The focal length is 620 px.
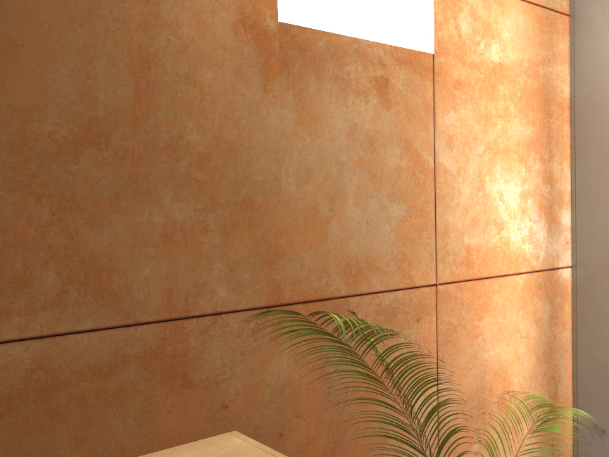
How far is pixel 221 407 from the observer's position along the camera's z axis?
1.47 m

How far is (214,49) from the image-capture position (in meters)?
1.45

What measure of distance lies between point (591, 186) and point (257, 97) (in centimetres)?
149

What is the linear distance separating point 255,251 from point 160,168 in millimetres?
317

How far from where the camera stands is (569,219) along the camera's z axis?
2451 mm

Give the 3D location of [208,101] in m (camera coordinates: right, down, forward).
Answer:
(-0.22, -0.30, 1.44)

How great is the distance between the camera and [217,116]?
4.77 ft

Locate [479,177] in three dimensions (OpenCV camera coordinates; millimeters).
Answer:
(579, -168, 2087)

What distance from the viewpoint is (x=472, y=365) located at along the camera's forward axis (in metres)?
2.07

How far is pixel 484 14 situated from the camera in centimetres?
210

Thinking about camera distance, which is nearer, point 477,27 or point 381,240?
point 381,240

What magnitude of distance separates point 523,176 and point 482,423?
0.87 meters

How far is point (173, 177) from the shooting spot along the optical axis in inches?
54.6

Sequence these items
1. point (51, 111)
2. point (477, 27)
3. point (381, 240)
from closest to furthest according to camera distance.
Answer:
point (51, 111) < point (381, 240) < point (477, 27)

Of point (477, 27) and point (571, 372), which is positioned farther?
point (571, 372)

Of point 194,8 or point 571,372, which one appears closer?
point 194,8

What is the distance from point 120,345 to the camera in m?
1.31

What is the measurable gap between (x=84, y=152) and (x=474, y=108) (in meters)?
1.31

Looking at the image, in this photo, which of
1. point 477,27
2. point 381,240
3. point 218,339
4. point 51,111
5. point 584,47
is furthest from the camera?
point 584,47

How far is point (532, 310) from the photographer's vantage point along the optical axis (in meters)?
2.29

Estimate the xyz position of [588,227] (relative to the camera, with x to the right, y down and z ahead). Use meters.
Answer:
(1.08, -0.01, 2.40)

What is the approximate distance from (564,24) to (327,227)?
1.43 meters

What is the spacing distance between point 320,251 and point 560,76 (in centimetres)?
135
